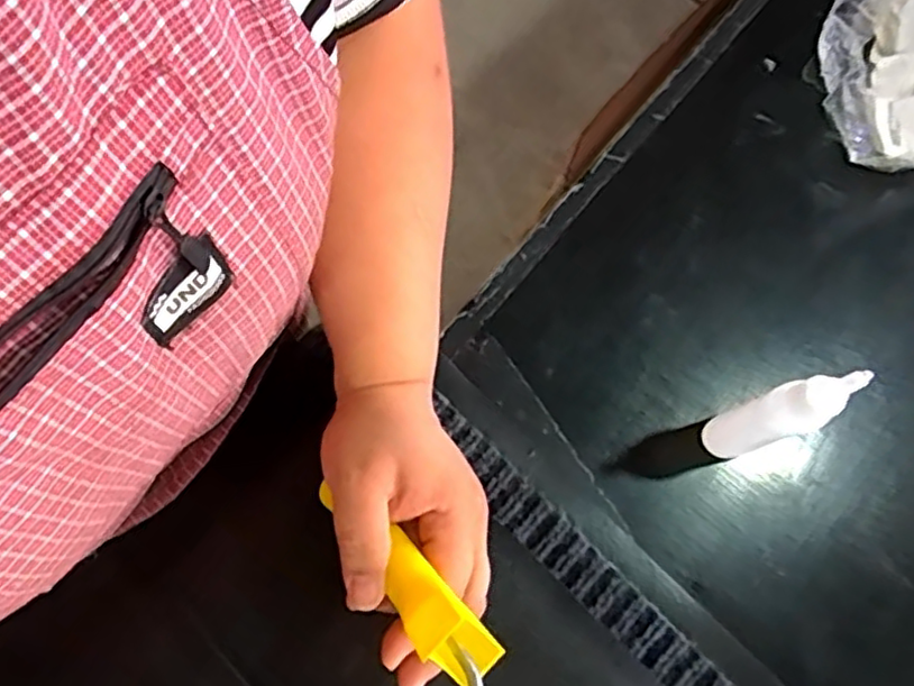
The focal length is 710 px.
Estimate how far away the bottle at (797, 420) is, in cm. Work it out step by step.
Edges: (700, 433), (873, 377)
Actual size ≈ 9.7 cm
Size in pixels = sqrt((873 - 700)^2 + (433 - 377)^2) = 182 px
Distance = focal length * actual size / size in pixels = 710 * 9.7 / 182 = 37.8 cm
